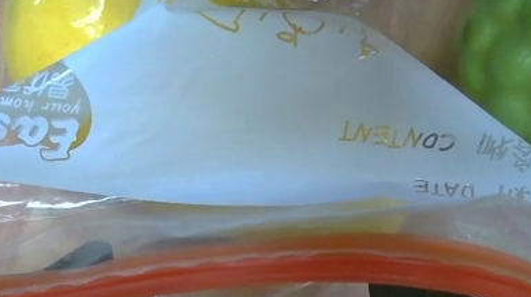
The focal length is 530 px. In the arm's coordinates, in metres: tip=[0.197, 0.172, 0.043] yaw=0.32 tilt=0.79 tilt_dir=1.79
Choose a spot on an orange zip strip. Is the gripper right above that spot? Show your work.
Orange zip strip: pixel (238, 267)
Spot straight below the gripper: (231, 236)
Gap right in the image ≈ -0.003 m
Gap up in the image ≈ 0.009 m, ignoring height (the point only appears below the landing spot because of the viewpoint)
Image right, in the arm's axes = (cos(yaw), sin(yaw)) = (cos(0.32), sin(0.32)) = (0.949, 0.315)
Image up, in the arm's axes = (-sin(yaw), cos(yaw)) = (-0.315, 0.949)
Move = gap right · image right + gap up · image up = -0.003 · (0.949, 0.315) + 0.009 · (-0.315, 0.949) = (-0.006, 0.008) m
Target = tip + move = (0.197, 0.172) + (-0.006, 0.008) = (0.191, 0.180) m
Length of the move = √((-0.006)² + 0.008²) = 0.010 m
Lined up (within 0.02 m)? 0.010 < 0.02, so yes
